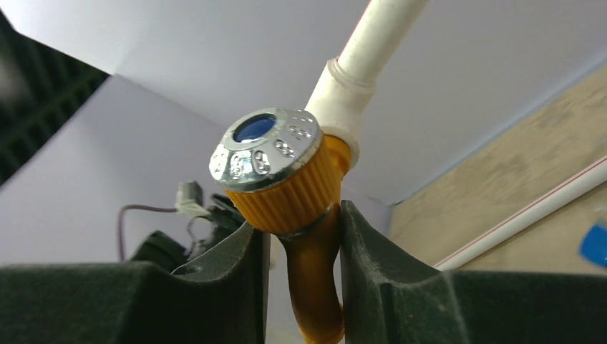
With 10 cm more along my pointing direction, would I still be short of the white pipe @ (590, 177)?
yep
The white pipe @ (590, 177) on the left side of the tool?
nope
